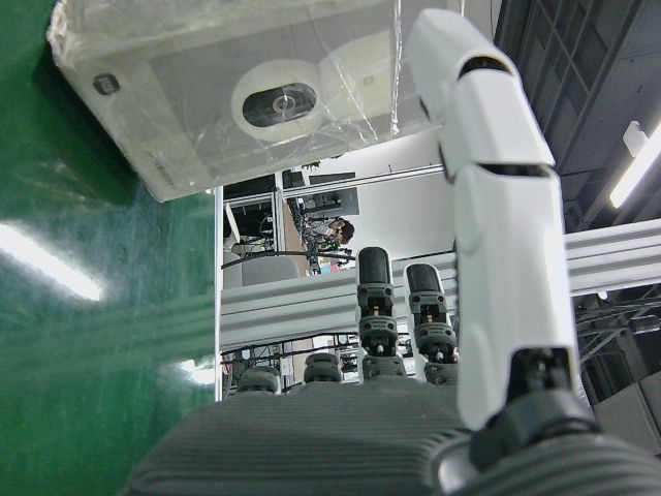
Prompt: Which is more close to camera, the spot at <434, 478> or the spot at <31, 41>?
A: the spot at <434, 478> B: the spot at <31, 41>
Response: A: the spot at <434, 478>

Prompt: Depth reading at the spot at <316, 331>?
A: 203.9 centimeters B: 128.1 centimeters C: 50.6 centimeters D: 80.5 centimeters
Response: C: 50.6 centimeters

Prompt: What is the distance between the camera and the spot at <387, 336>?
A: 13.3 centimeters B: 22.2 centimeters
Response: B: 22.2 centimeters

